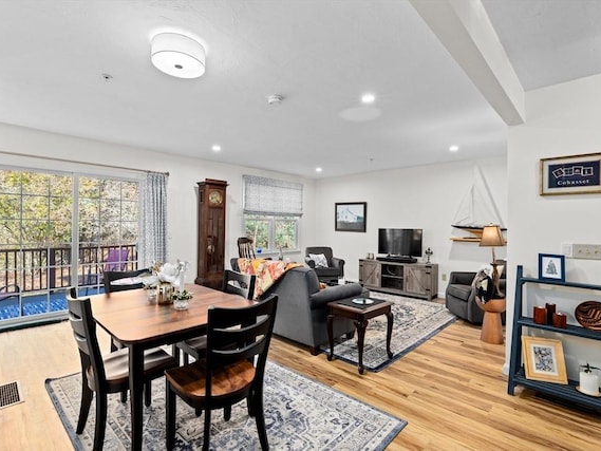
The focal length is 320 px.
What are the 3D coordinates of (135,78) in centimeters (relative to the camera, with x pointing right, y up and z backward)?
(-142, 127, -274)

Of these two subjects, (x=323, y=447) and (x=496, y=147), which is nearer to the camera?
(x=323, y=447)

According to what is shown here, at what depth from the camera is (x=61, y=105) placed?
11.0 ft

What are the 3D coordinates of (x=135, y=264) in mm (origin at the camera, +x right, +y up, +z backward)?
(-2724, -646, -5252)

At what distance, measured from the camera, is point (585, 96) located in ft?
8.46

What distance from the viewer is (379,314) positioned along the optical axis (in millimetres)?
3250

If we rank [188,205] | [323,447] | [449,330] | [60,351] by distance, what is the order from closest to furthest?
[323,447] → [60,351] → [449,330] → [188,205]

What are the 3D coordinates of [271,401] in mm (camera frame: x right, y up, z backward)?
(-222, -1374, -2480)

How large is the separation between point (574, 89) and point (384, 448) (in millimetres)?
3106

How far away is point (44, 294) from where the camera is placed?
449 centimetres

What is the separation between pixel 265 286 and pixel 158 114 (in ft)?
7.57

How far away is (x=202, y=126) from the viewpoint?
404 centimetres

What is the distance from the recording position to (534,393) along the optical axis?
2.67 m

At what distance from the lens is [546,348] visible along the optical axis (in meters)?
2.65

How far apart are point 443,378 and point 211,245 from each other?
164 inches

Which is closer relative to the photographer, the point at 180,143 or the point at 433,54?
the point at 433,54

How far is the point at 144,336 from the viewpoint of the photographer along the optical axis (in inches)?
64.9

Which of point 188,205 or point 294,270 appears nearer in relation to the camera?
point 294,270

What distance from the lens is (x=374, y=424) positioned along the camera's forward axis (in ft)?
7.29

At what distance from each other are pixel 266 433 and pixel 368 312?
1.41m

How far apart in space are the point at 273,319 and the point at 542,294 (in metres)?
2.39

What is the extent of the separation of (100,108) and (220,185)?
2.47m

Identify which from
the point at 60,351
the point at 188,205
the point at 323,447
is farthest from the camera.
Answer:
the point at 188,205
